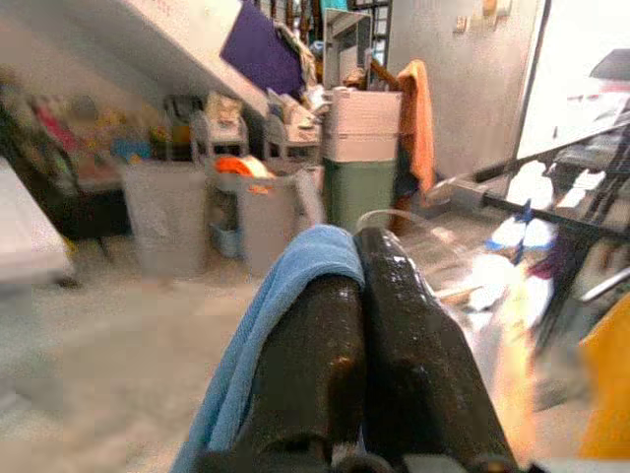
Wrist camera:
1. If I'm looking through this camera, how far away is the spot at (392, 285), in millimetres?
The spot at (392, 285) sits about 68 millimetres away.
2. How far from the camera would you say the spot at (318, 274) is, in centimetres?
That's 6.9 centimetres.
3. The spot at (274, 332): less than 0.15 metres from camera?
yes
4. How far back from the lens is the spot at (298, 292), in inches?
Estimated at 2.6 inches.
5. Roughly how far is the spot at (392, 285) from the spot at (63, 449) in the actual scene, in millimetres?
My estimate is 1279 millimetres.
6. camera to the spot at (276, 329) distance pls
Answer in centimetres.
Depth: 6.2 centimetres.
